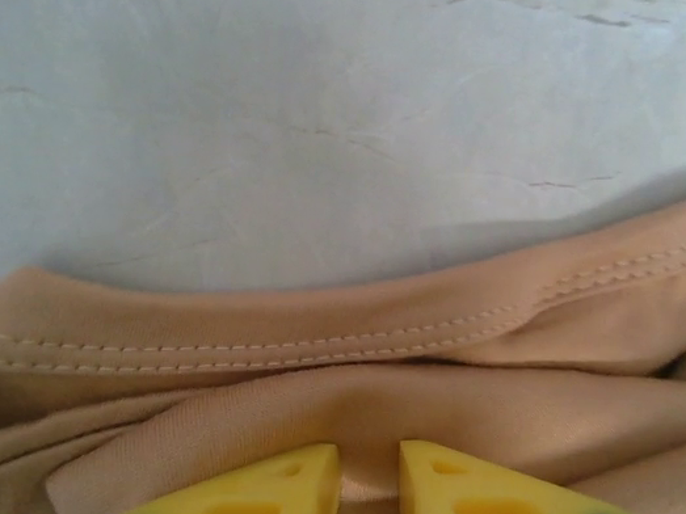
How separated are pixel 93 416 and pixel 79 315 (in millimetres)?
16

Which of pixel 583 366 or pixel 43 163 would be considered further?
pixel 583 366

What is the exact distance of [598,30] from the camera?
8.2 centimetres

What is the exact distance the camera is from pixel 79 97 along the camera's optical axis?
2.76 inches

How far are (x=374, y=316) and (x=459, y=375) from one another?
0.019 m

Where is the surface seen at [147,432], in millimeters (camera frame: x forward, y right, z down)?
(78, -30, 27)

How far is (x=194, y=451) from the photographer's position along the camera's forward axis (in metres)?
0.076

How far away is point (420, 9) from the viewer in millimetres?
76

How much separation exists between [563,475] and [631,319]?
0.108 ft

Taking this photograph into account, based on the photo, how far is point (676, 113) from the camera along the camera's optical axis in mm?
90

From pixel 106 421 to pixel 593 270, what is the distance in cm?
8.6

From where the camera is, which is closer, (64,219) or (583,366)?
(64,219)

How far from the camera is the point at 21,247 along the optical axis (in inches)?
2.91

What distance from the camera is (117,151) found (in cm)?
7.3

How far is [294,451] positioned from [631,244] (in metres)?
0.071

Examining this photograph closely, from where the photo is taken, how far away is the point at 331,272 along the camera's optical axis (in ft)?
0.278

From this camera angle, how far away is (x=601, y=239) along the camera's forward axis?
0.093 meters

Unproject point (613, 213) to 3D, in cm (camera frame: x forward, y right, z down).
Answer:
(9.3, 5.0, -0.8)

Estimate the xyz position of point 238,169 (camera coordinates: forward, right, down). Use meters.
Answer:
(0.077, -0.015, -0.013)

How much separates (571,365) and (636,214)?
3.1 centimetres
